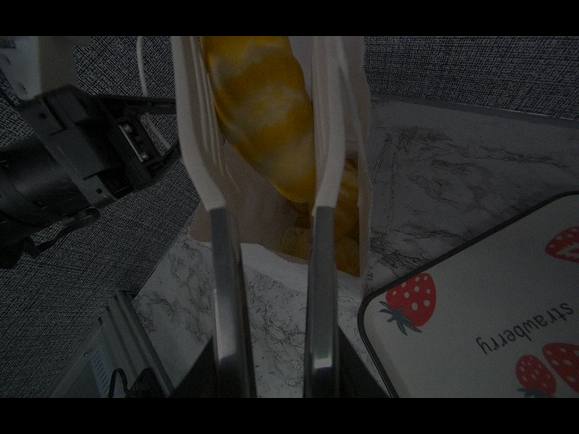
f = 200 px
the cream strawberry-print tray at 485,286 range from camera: 270 mm
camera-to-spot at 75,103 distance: 117 mm
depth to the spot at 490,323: 256 mm
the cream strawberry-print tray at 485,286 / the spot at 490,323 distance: 42 mm
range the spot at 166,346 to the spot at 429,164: 614 mm
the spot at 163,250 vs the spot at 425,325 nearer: the spot at 425,325
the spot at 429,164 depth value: 367 mm
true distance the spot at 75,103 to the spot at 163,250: 546 mm
